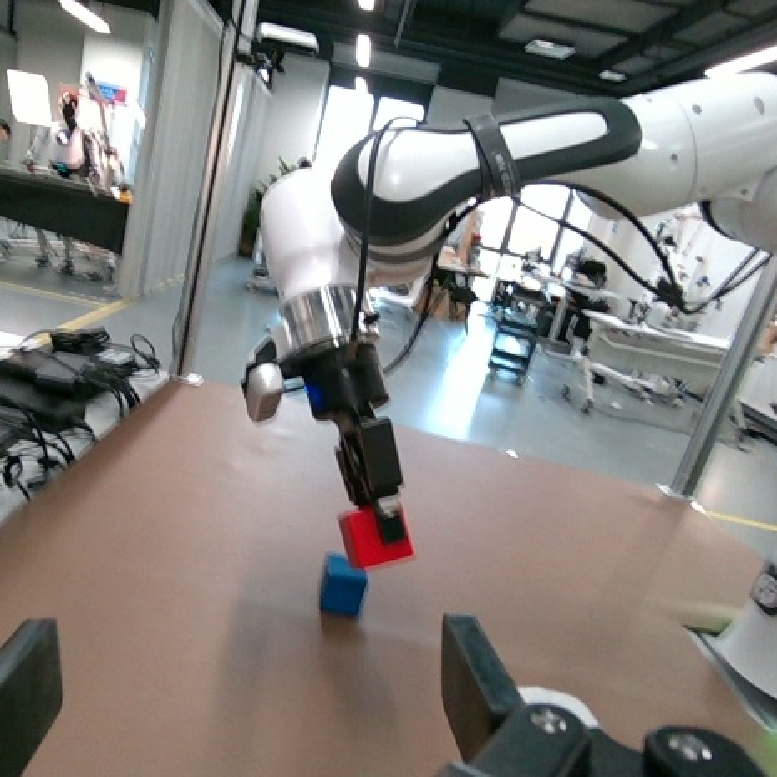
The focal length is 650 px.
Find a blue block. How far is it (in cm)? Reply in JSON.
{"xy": [341, 585], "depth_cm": 77.0}
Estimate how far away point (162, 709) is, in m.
0.587
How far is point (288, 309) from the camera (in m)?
0.592
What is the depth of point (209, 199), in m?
1.376
